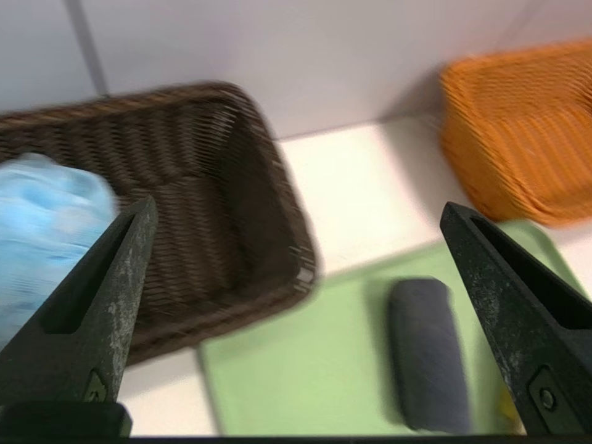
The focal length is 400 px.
<question>Does the camera see the surface at (184, 384) from a shorter distance than the surface at (368, 76)?</question>
<answer>Yes</answer>
<question>Does the camera see the surface at (353, 301) from a shorter distance than the surface at (303, 259)?</question>
<answer>No</answer>
<question>Does the camera see the surface at (161, 335) from a shorter distance than the surface at (399, 384)?</question>
<answer>Yes</answer>
<question>Give an estimate of the distance between the surface at (353, 301) and the surface at (161, 335).</question>
<answer>Approx. 20 centimeters</answer>
